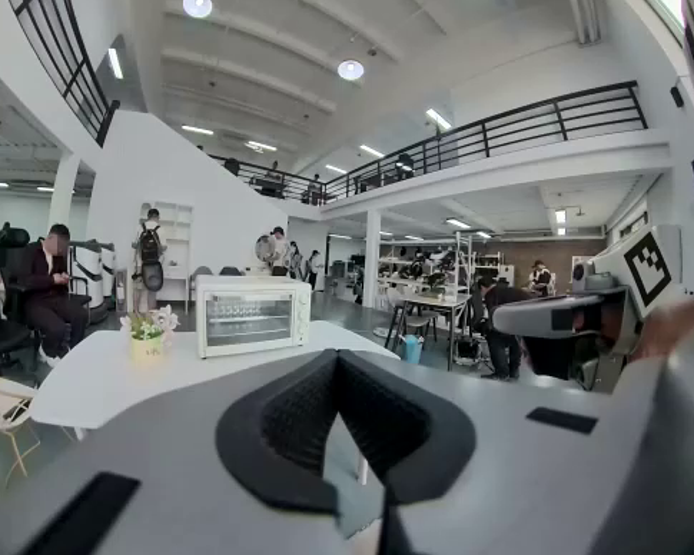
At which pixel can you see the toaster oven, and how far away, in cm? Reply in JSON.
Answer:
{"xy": [251, 313], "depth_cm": 73.1}

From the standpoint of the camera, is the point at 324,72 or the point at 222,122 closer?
the point at 324,72

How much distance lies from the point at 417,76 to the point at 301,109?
339.7 centimetres

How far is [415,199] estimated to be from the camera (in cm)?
385.1

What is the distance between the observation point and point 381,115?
14.847ft

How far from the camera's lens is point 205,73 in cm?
330.3

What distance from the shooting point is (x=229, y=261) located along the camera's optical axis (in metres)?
3.836

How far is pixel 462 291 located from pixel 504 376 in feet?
7.060

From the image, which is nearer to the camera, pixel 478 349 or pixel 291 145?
pixel 478 349

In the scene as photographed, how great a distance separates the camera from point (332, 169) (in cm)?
666.4

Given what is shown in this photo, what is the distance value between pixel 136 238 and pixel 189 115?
493.3 cm

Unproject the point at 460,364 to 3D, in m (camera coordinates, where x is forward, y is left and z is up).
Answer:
(2.343, -1.309, -1.027)

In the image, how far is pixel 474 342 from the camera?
2.673m

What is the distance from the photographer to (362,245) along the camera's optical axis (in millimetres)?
6782

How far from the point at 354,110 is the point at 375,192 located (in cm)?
279.3

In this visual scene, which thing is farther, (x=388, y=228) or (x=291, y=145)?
(x=291, y=145)

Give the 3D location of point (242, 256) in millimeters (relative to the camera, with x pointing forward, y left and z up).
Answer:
(4009, 2081, 383)

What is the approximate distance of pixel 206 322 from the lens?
630 mm
